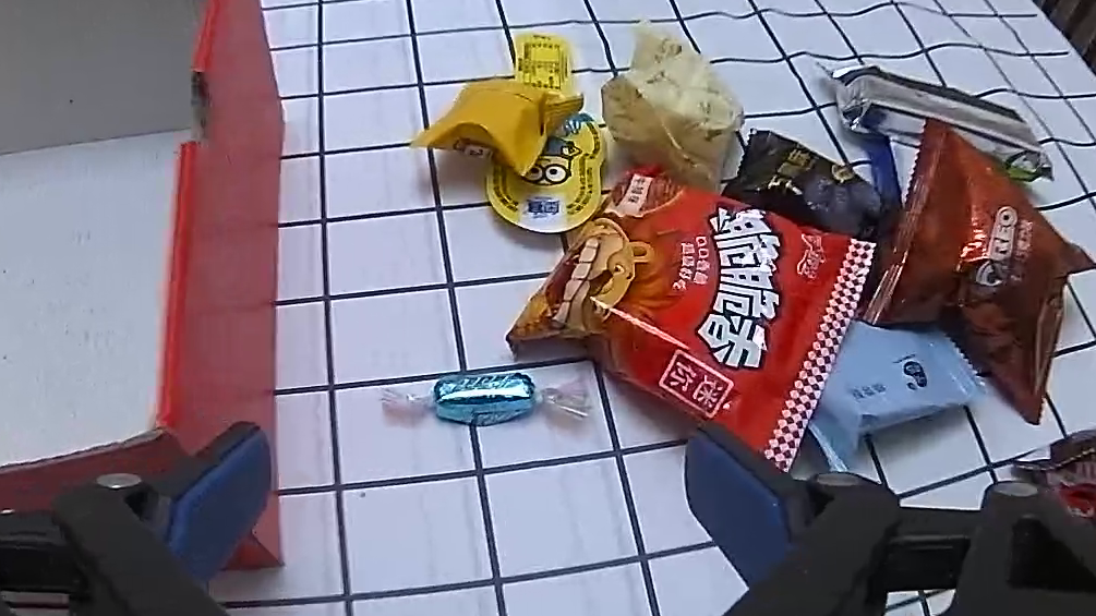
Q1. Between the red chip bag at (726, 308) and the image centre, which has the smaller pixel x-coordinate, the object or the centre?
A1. The centre.

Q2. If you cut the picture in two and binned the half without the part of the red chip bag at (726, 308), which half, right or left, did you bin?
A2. Left.

